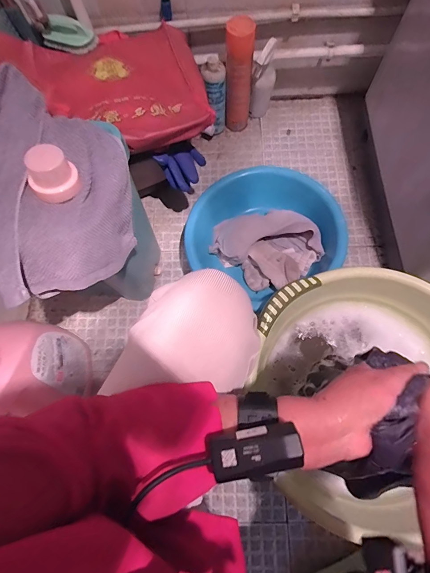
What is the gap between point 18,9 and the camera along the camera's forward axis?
2.201 ft

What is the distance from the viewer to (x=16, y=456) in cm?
21.7

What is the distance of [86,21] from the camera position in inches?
28.09

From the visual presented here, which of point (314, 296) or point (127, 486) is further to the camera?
point (314, 296)

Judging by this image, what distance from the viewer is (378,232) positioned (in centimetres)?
83.6

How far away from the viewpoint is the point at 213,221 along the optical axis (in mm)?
810

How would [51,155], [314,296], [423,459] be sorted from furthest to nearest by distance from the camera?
1. [314,296]
2. [51,155]
3. [423,459]

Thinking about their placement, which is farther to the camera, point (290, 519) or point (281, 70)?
point (281, 70)

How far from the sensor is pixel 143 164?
773 mm

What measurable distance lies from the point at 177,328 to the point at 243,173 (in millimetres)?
539

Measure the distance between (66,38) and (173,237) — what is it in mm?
490

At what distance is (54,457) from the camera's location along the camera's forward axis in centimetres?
22.9

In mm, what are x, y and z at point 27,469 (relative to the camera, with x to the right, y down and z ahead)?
(-120, 117, 212)

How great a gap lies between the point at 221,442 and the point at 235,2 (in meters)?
0.900

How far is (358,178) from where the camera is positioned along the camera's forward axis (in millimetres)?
894

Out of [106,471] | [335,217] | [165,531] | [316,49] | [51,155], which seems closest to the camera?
[106,471]

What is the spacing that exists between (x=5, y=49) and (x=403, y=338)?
99.4 centimetres

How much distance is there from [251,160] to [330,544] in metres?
0.909

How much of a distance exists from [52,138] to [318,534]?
2.714ft

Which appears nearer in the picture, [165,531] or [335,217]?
[165,531]

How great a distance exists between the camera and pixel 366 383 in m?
0.308

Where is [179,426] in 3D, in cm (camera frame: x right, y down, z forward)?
(-3.0, 11.9, 28.2)

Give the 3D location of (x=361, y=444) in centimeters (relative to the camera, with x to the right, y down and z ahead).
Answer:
(13.3, 14.3, 29.9)
